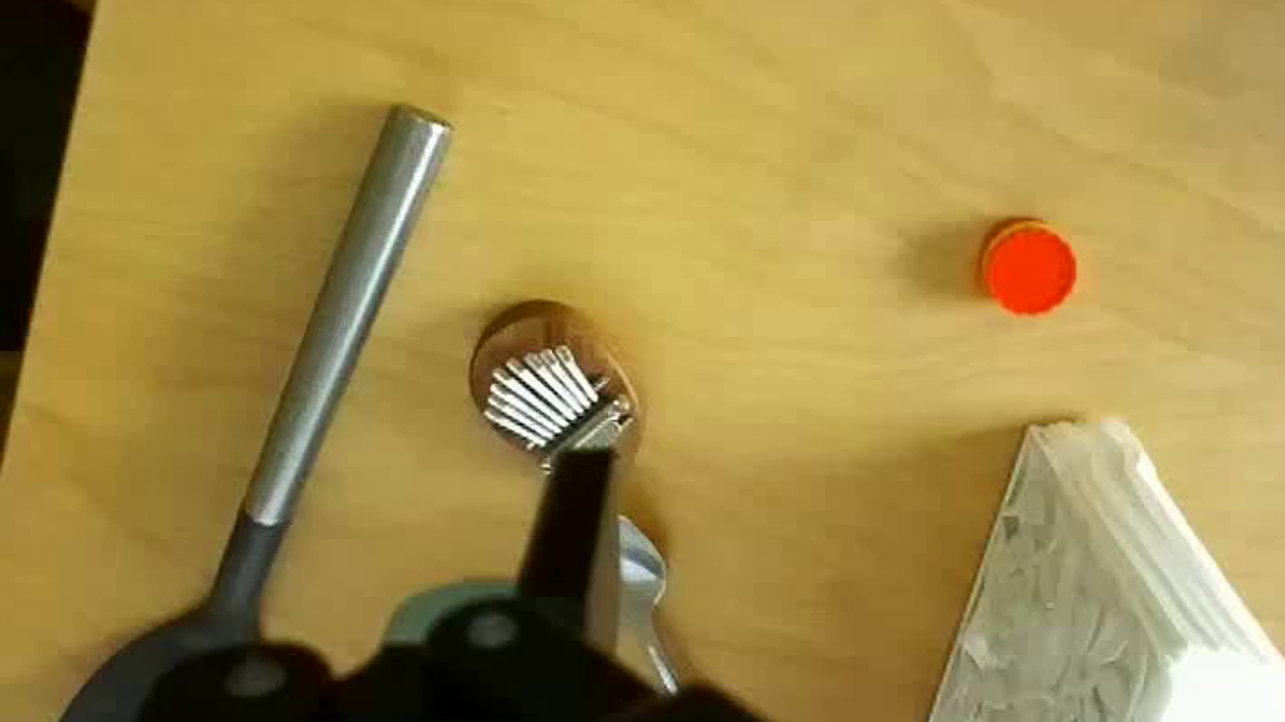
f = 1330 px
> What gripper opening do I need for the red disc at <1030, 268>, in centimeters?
3.7 centimeters
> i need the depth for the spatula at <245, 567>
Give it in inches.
19.5 inches
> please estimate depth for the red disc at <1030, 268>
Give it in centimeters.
47.6 centimeters
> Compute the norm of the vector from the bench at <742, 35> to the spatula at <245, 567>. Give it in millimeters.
268 millimeters
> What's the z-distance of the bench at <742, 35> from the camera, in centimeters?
45.8 centimeters
